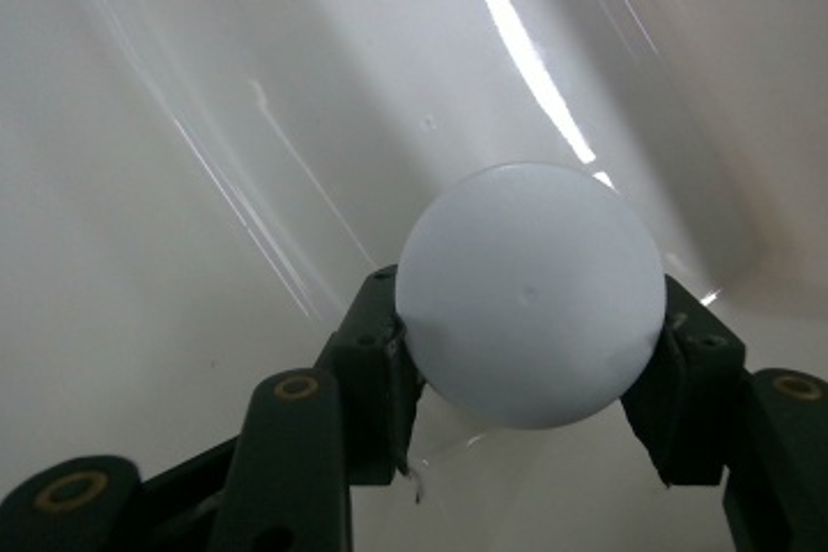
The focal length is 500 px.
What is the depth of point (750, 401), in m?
0.069
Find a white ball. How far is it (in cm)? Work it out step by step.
Position in the image: (532, 284)
Edges: (396, 295), (663, 295)
Span in pixels = 663 − 396 = 267 px
Actual span ≈ 4.4 cm
Depth = focal length × actual span ÷ span in pixels = 500 × 4.4 ÷ 267 = 8.2 cm
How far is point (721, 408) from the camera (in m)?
0.074
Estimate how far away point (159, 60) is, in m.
0.171
